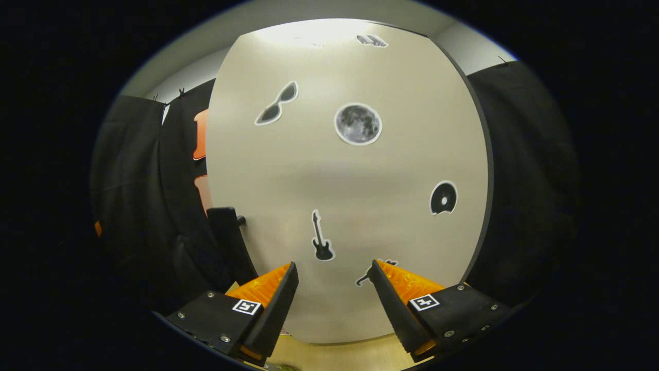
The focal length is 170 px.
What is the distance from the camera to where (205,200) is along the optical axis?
2.260 feet

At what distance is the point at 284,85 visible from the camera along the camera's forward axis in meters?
0.141

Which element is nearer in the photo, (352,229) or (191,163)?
(352,229)

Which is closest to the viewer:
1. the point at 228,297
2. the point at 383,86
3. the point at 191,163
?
the point at 228,297

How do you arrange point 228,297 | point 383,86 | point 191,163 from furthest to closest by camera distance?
point 191,163 → point 383,86 → point 228,297

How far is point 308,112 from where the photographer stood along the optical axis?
0.147 metres

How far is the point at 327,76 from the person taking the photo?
14.1 centimetres

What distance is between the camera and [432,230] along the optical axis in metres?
0.168

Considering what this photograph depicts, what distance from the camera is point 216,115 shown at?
14.4cm

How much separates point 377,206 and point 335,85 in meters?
0.154

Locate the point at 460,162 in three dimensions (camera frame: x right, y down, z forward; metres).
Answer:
(0.164, -0.039, 0.158)

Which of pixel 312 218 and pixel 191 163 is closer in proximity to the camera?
pixel 312 218

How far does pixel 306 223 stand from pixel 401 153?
0.423 feet

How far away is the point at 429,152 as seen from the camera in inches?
6.13

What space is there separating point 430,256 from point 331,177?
176 mm

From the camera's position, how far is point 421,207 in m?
0.163

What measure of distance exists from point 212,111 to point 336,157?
0.171 m

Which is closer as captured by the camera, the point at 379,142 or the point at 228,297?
the point at 228,297

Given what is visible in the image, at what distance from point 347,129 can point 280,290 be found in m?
0.166

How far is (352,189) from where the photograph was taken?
6.26 inches

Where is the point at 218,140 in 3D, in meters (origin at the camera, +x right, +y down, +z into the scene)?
(-0.130, -0.064, 0.149)

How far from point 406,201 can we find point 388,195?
0.077ft

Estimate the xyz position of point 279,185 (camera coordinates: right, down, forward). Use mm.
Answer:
(-51, -4, 157)
